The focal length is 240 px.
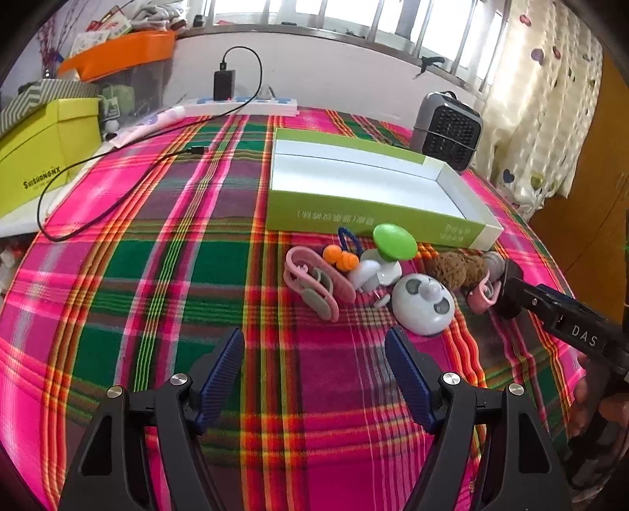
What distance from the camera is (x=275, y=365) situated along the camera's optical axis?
0.387 feet

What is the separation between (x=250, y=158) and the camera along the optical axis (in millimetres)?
255

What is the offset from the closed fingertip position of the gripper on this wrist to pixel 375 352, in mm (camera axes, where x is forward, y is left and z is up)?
(2, -36, -15)

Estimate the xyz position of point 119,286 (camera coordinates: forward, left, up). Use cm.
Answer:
(12.5, 13.3, -1.3)

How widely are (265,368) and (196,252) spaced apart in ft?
0.308

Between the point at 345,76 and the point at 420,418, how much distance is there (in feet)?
2.269

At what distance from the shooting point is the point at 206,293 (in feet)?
0.452

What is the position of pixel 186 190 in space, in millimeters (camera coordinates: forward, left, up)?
(201, 123, 74)

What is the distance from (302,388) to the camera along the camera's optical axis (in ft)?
0.368

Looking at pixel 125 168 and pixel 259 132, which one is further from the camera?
pixel 259 132

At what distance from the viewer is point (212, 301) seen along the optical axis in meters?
0.135

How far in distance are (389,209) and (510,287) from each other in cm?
12.5

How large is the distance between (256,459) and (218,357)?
5.4 cm

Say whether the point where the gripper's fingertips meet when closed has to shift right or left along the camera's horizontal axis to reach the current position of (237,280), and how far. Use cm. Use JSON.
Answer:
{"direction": "left", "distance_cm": 4.9}

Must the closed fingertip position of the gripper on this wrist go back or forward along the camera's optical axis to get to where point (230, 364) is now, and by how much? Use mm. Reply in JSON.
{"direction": "back", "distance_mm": 36}

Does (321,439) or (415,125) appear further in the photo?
(415,125)

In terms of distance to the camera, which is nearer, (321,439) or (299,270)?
(321,439)

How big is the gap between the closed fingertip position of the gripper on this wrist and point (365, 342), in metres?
0.032

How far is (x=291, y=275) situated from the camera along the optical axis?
152 millimetres

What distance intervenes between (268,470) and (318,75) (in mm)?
708

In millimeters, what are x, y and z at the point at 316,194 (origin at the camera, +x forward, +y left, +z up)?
(160, -2, 49)

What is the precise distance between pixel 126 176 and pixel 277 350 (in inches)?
10.31

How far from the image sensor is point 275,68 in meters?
0.450

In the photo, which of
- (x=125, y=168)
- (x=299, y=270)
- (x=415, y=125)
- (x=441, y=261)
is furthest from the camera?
(x=415, y=125)

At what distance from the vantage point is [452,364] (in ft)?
0.430

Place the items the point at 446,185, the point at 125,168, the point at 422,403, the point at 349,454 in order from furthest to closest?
the point at 446,185 → the point at 125,168 → the point at 349,454 → the point at 422,403

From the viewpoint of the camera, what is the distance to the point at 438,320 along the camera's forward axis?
13.5 cm
